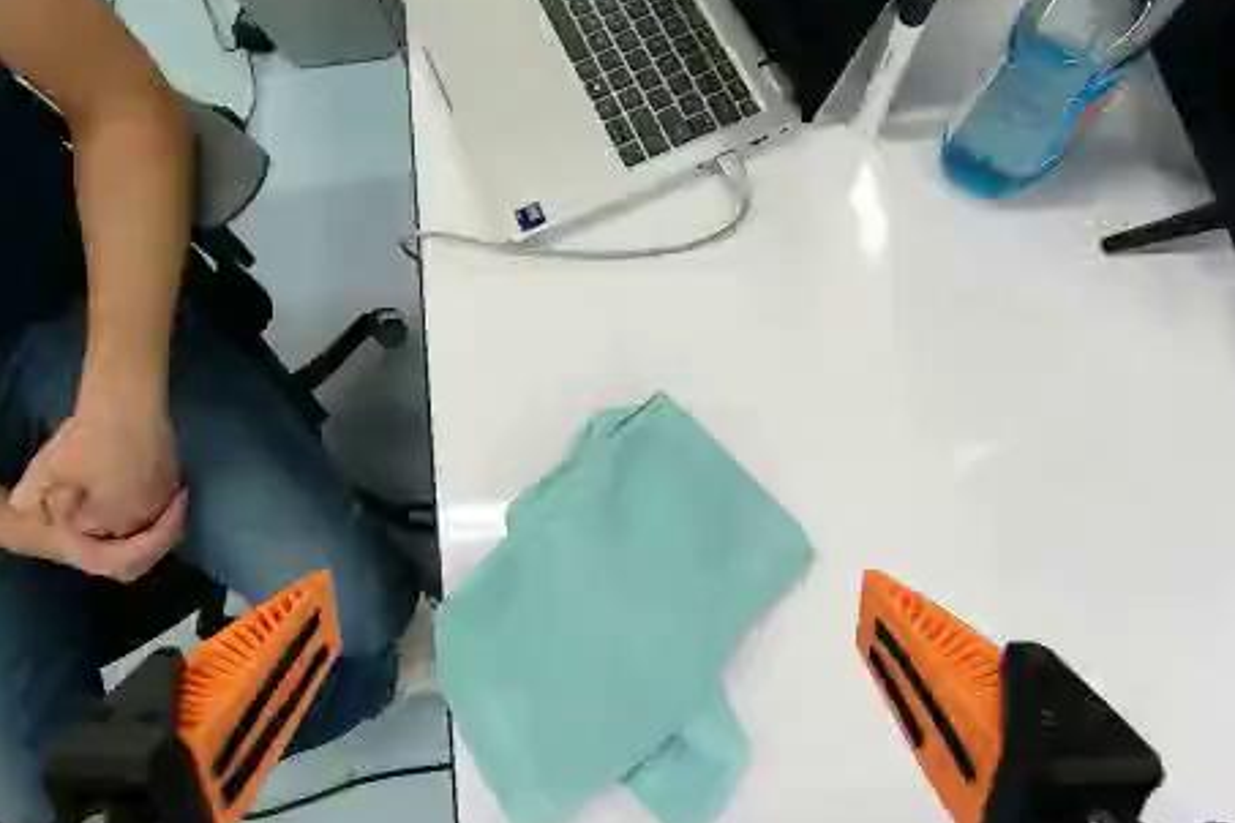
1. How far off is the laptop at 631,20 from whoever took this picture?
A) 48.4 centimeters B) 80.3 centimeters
A
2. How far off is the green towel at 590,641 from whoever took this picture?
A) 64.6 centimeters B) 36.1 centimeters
B
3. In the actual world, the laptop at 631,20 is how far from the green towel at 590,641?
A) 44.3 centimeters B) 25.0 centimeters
A
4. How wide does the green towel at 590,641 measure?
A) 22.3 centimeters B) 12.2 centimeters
A
